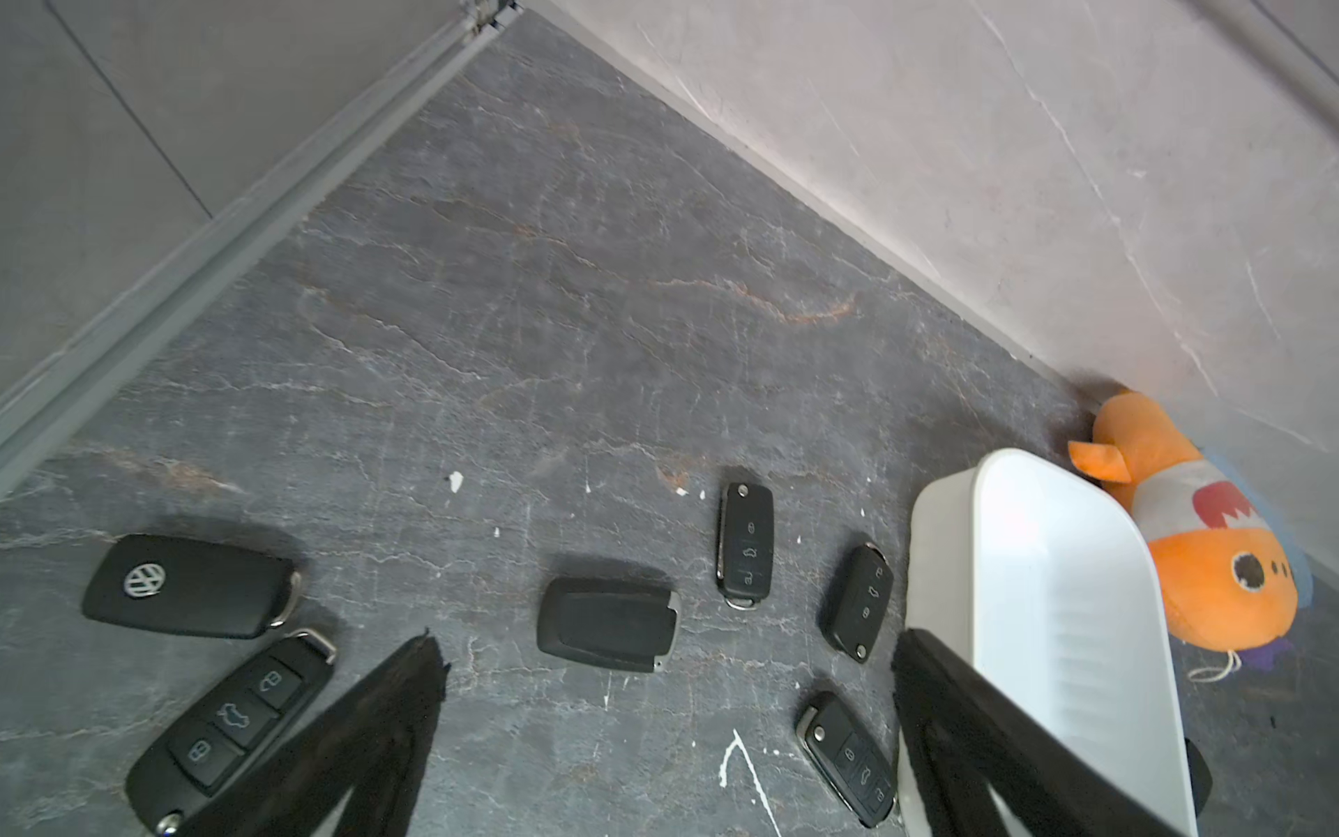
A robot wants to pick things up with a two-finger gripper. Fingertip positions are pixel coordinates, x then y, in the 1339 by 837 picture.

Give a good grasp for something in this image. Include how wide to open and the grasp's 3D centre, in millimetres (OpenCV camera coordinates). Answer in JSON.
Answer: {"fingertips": [[697, 540], [778, 550]], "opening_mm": 55, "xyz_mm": [44, 84, 292]}

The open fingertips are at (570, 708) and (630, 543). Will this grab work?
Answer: Yes

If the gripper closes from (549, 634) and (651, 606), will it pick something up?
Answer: No

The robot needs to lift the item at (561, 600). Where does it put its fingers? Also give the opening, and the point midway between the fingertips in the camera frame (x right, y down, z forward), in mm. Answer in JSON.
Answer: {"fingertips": [[599, 691], [621, 559]], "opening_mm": 62, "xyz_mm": [-31, 112, 254]}

